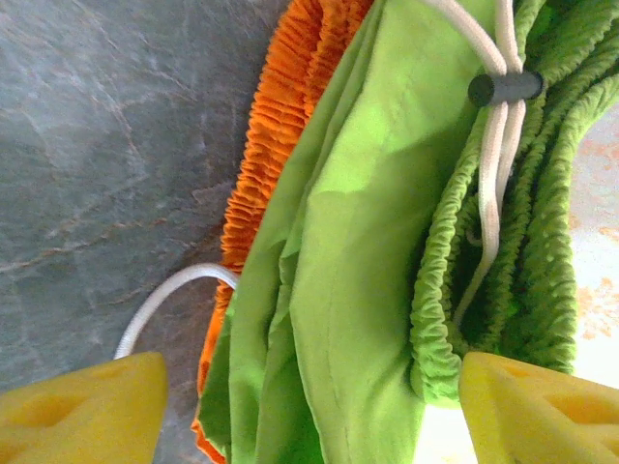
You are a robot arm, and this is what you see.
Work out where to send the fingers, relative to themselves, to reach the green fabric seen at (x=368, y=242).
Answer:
right 0.7 inches; up 0.7 inches; forward 1.4 inches
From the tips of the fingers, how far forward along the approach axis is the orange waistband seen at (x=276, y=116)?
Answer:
3.5 inches
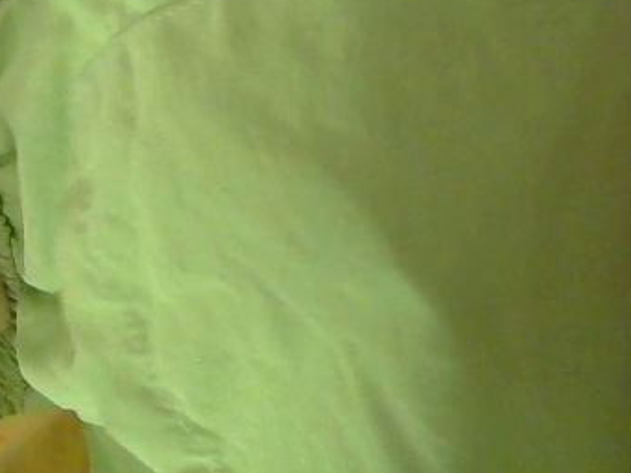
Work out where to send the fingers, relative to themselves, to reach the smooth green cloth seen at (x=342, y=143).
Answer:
left 0.3 inches; up 1.2 inches; forward 1.1 inches
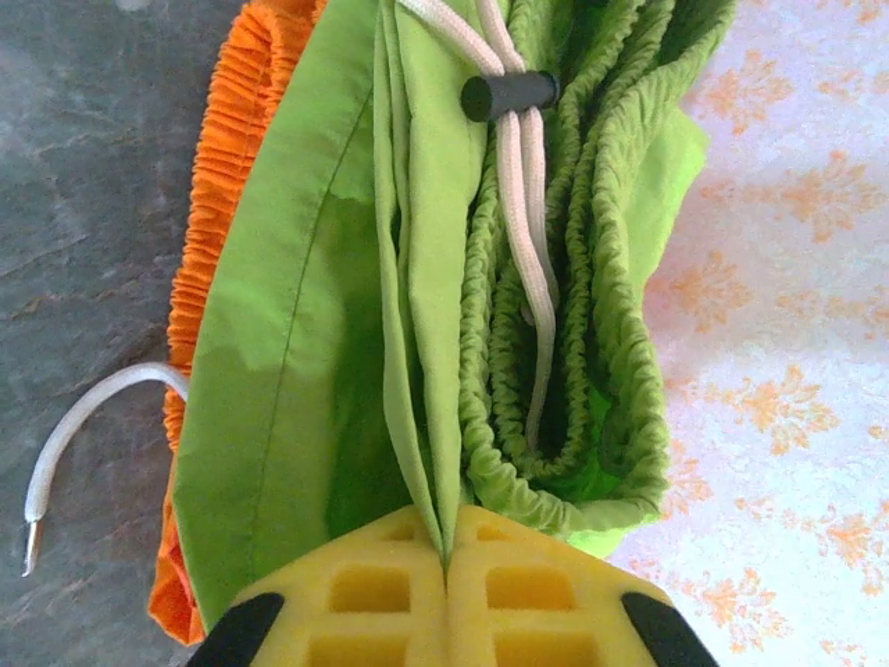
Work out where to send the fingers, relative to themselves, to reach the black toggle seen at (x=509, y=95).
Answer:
right 0.4 inches; up 2.6 inches; forward 1.9 inches
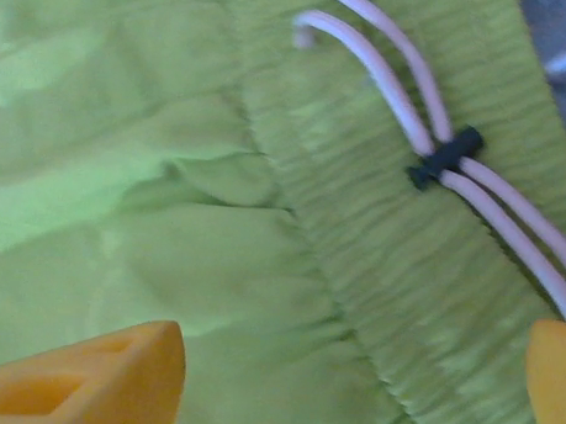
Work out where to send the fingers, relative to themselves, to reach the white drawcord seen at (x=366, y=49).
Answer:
right 0.1 inches; up 1.6 inches; forward 3.0 inches
